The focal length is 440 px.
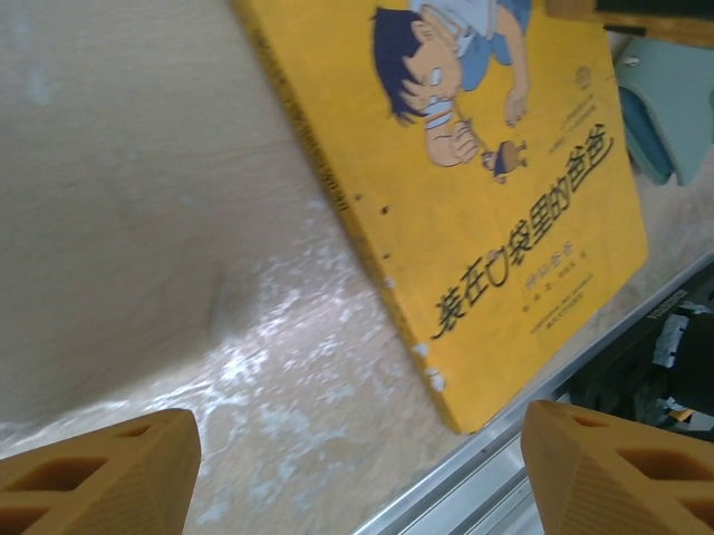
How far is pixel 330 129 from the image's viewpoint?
0.133 meters

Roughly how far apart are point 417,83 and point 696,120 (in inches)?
7.25

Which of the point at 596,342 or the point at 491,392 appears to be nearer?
the point at 491,392

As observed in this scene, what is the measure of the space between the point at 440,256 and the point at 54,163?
0.121m

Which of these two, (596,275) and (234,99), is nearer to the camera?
(234,99)

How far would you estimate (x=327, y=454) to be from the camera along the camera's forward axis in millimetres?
161

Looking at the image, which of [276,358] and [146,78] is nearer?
[146,78]

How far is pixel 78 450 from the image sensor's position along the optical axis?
0.073 meters

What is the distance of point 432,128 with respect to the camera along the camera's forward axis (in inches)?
5.97

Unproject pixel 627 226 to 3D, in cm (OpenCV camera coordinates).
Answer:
(14.0, -2.1, 22.2)

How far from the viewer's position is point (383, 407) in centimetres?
17.2

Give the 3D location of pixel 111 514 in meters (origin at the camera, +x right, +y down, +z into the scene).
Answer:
(-0.036, 0.036, 0.064)

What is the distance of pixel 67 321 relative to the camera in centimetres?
11.3

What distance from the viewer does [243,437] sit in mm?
143

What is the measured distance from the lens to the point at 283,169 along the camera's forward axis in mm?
138

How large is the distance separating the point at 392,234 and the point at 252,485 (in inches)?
3.83

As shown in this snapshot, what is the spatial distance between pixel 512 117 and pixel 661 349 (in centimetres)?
19.0
